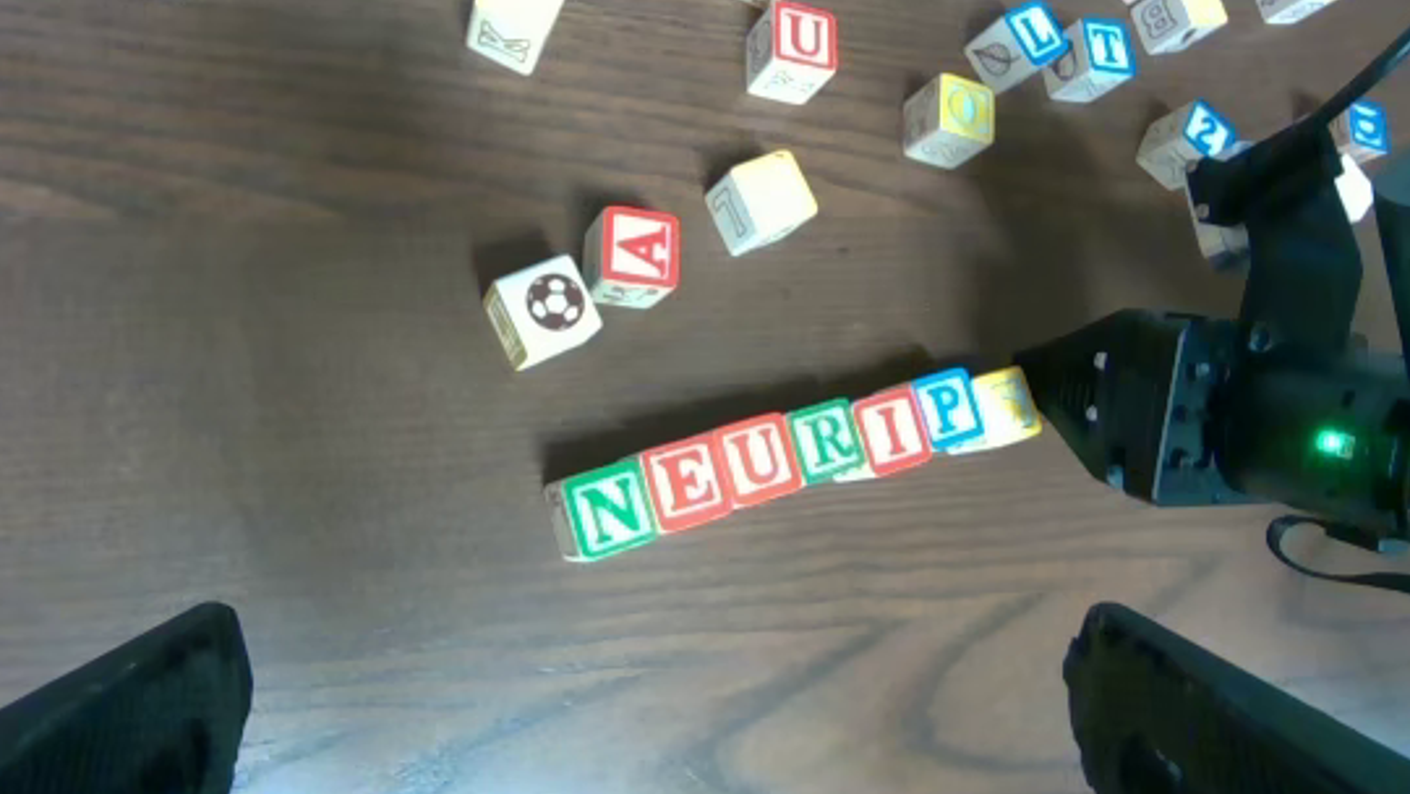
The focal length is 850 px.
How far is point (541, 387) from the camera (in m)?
0.326
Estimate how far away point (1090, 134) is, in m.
0.454
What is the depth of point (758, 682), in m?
0.330
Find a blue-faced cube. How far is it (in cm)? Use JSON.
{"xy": [1095, 69], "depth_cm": 42.4}
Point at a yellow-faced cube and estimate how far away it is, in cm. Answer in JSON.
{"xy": [949, 108], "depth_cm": 38.4}
